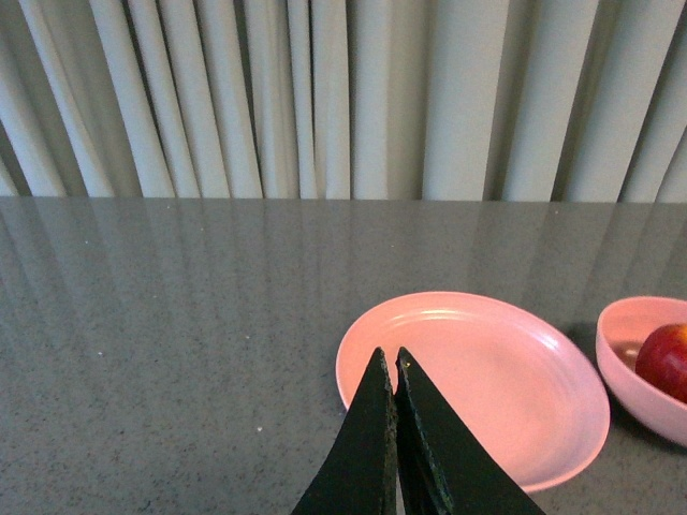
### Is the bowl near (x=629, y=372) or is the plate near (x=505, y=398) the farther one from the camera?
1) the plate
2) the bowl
1) the plate

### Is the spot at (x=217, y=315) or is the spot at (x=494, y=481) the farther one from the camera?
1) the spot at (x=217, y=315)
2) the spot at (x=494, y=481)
1) the spot at (x=217, y=315)

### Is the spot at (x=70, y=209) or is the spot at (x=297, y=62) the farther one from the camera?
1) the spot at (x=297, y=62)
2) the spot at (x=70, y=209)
2) the spot at (x=70, y=209)

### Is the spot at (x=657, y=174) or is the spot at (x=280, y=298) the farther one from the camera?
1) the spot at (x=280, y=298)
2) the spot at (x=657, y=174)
2) the spot at (x=657, y=174)

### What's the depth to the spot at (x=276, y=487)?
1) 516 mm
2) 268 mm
2) 268 mm

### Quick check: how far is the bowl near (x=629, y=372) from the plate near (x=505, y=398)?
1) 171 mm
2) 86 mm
2) 86 mm

